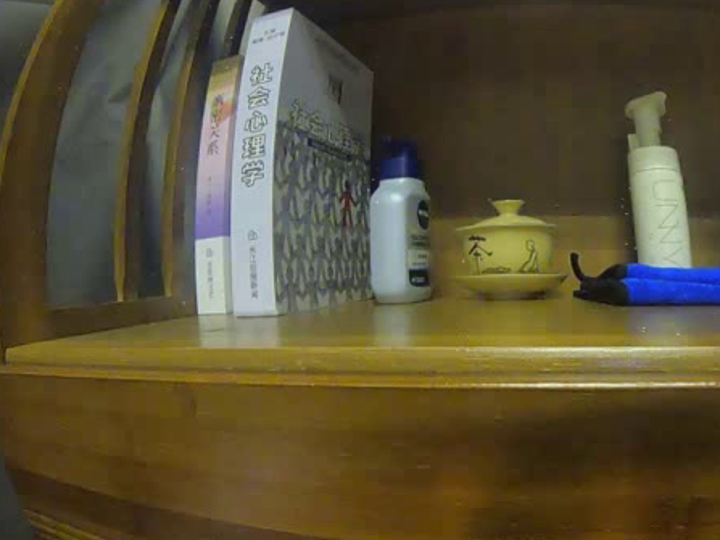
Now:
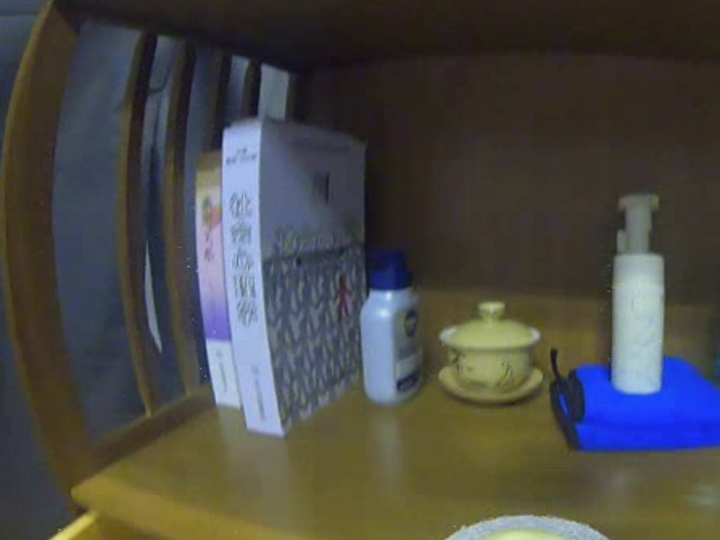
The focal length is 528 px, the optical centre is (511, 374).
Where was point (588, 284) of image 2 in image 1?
[600, 202]
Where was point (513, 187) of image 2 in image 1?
[517, 116]
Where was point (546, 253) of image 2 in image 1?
[555, 178]
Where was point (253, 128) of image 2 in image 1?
[282, 14]
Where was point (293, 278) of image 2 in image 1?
[304, 153]
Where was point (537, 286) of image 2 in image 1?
[548, 207]
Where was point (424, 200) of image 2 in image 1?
[429, 133]
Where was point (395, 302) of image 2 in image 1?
[407, 188]
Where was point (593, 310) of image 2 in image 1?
[607, 222]
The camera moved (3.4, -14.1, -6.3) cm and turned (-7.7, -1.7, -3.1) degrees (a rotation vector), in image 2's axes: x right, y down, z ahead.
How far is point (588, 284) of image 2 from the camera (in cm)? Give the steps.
Same point in image 1: (600, 202)
Lens distortion: too large to triangulate
Depth by eye ≈ 50.0 cm
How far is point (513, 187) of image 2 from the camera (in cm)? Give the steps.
Same point in image 1: (517, 116)
Lens distortion: too large to triangulate
Depth by eye ≈ 47.7 cm
